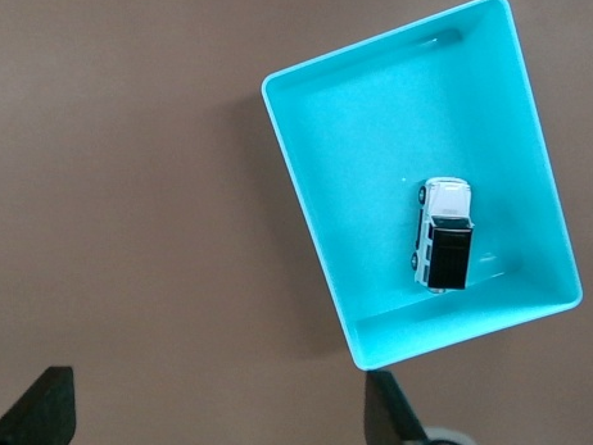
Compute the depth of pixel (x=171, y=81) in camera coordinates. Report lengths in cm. 56.1
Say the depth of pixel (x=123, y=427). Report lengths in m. 0.649
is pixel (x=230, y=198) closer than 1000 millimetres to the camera Yes.
